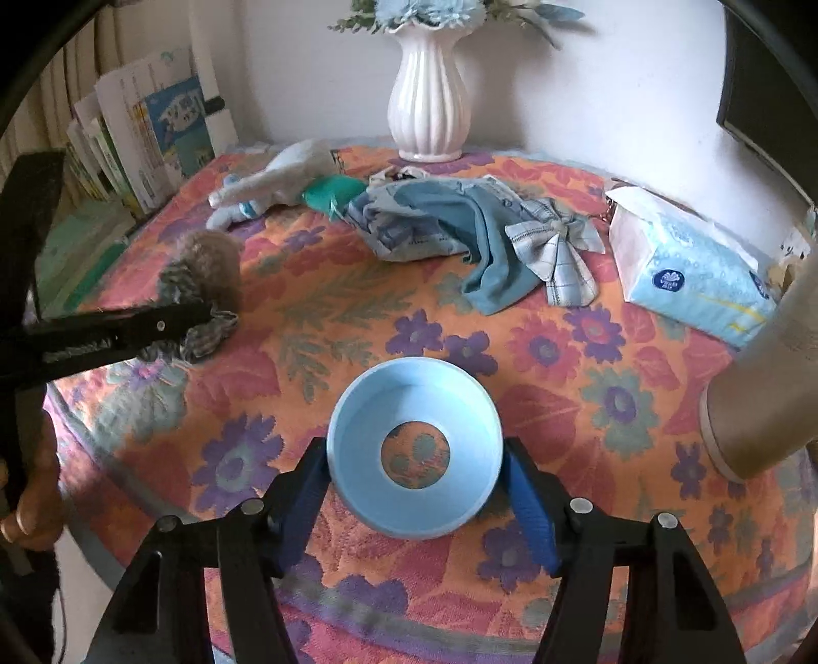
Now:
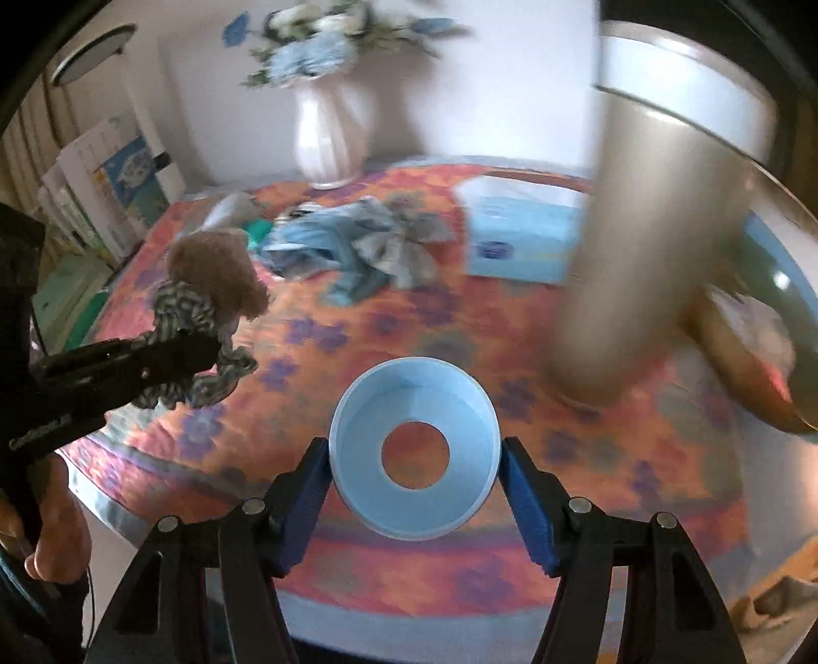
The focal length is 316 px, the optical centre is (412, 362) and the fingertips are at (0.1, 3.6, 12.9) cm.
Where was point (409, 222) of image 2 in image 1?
[562, 218]
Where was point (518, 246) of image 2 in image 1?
[688, 281]
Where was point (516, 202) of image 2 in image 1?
[686, 228]
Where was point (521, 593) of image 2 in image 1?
out of view
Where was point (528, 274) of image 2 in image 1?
[689, 315]
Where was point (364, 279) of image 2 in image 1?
[511, 279]
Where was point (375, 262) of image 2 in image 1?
[528, 259]
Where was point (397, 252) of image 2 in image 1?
[554, 253]
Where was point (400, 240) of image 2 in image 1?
[559, 239]
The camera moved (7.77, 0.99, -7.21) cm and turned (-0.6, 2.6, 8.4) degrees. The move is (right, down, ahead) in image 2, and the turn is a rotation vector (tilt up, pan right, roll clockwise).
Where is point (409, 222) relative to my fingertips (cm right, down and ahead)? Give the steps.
In image 1: (562, 218)
Lens distortion: too large to triangulate
Depth by eye ≈ 24.6 cm
Right of the camera ≈ -0.3 cm
Down from the camera ≈ -11.7 cm
From the fingertips = (right, down, depth) − fingertips = (-0.3, -11.7, 24.6) − (0.1, 3.6, 12.9) = (-0.4, -15.3, 11.7) cm
Would closing now pinch that exact spot? no
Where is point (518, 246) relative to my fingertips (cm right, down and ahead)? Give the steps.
In image 1: (688, 281)
Lens distortion: too large to triangulate
Depth by eye ≈ 20.8 cm
Right of the camera ≈ 7.7 cm
Down from the camera ≈ -8.3 cm
From the fingertips = (right, down, depth) − fingertips = (7.7, -8.3, 20.8) − (0.1, 3.6, 12.9) = (7.6, -11.9, 7.9) cm
Would closing now pinch that exact spot? no
